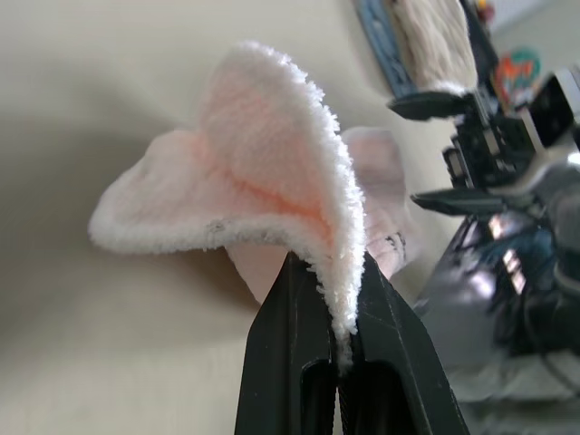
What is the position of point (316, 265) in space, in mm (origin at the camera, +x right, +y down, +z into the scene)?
(5, 9, 67)

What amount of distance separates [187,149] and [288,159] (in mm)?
72

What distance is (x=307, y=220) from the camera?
7.3 cm

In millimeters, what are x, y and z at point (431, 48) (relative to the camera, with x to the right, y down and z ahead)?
(180, -217, 443)

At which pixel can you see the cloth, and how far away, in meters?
[264, 181], 0.090 meters

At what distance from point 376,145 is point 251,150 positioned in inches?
8.38

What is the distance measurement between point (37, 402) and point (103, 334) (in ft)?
0.092

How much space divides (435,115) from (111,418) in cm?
28.8

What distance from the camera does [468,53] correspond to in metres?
0.495

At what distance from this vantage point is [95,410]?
12.6cm

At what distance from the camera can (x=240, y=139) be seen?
95mm

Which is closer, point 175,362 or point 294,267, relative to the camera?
point 294,267

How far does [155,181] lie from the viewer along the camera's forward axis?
12.9 cm

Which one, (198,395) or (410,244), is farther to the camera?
(410,244)

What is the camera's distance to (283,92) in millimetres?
75

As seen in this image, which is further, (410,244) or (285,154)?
(410,244)

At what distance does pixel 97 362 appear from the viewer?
132 millimetres

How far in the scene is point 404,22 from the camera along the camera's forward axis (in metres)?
0.449
